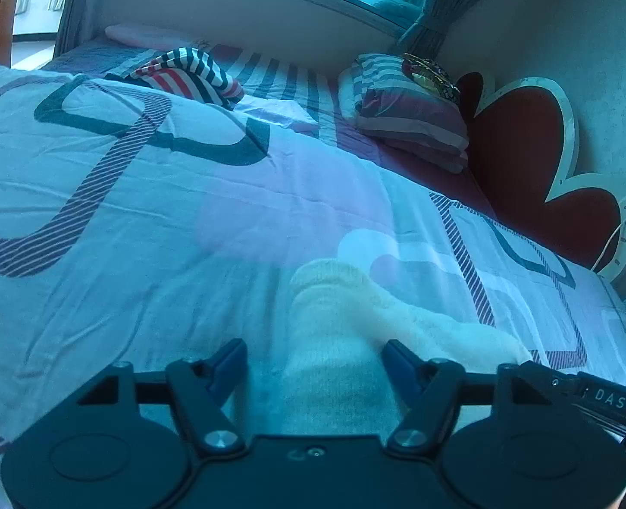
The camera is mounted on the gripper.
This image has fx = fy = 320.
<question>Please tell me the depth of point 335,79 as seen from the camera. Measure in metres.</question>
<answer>1.571m</answer>
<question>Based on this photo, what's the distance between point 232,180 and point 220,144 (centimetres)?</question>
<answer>5.1cm</answer>
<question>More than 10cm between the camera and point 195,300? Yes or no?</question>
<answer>yes</answer>
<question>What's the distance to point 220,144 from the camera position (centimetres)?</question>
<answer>26.4cm</answer>
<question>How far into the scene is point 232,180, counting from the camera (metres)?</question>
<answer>0.238m</answer>
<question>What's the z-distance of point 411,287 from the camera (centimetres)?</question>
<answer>23.8cm</answer>
